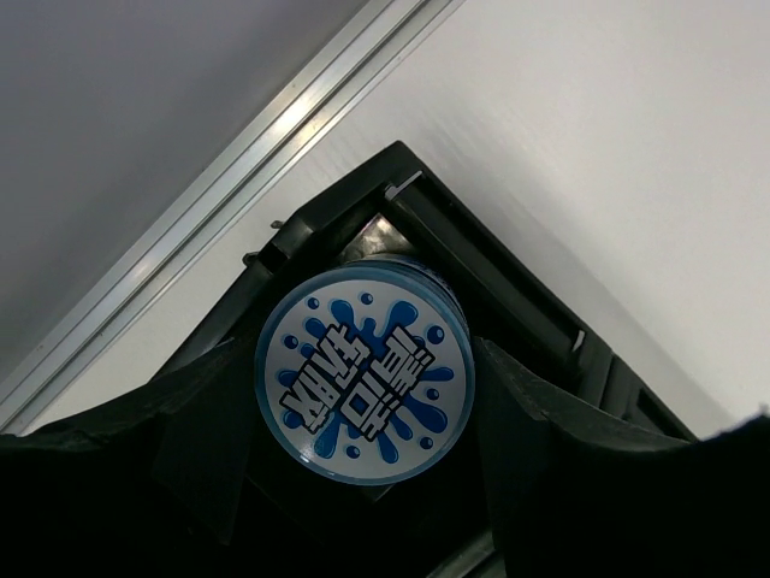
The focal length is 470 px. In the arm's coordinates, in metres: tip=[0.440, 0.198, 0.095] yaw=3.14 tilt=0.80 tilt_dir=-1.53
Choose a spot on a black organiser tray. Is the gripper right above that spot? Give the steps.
Black organiser tray: at (319, 524)
Where the gripper would land: (365, 346)
Error right in the picture ≈ -0.030 m
Error up in the picture ≈ -0.107 m
Picture right, in the arm's axes = (cos(yaw), sin(yaw)) = (cos(3.14), sin(3.14)) = (-1.000, 0.002)
Picture up, in the arm's axes = (-sin(yaw), cos(yaw)) = (-0.002, -1.000)
Move = error right × picture right + error up × picture up = -0.030 × (-1.000, 0.002) + (-0.107) × (-0.002, -1.000) = (0.030, 0.107) m
Target = tip + move = (0.440, 0.198) + (0.030, 0.107) = (0.470, 0.305) m
Length of the move = √(0.030² + 0.107²) = 0.111 m
Lined up (within 0.02 m)? 0.111 ≥ 0.02, so no
